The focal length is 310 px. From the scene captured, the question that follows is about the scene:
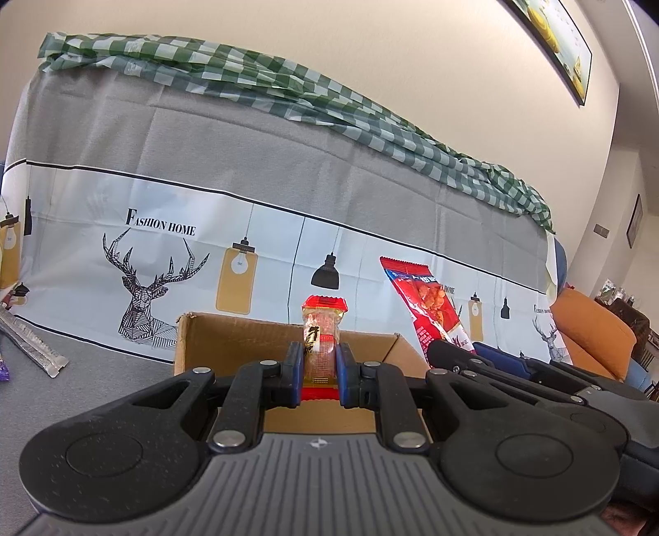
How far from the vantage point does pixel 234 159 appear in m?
0.49

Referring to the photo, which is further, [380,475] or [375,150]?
[375,150]

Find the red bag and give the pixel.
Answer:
[428, 305]

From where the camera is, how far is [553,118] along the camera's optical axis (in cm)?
93.2

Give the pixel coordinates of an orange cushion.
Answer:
(593, 330)

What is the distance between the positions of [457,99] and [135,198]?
0.90 m

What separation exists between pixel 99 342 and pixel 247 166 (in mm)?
372

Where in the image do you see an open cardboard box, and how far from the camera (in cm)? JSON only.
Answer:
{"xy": [231, 342], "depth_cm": 31.0}

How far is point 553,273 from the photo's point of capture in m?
1.05

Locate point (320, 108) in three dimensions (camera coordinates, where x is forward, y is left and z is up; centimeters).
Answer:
(51.9, 0.1, 31.5)

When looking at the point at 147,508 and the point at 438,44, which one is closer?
the point at 147,508

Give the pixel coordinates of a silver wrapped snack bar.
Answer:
(33,342)

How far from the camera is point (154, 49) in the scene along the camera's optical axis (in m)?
0.34

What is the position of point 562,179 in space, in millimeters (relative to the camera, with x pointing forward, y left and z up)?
(1104, -1182, 468)

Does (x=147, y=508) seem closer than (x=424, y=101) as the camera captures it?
Yes

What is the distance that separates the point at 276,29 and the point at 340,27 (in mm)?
163

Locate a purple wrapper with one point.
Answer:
(3, 369)

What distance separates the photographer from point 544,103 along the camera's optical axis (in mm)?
883

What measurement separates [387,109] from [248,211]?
485mm

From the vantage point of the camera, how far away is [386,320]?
0.62 meters

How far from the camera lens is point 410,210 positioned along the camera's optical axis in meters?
0.66

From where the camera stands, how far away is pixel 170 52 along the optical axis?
1.180 ft
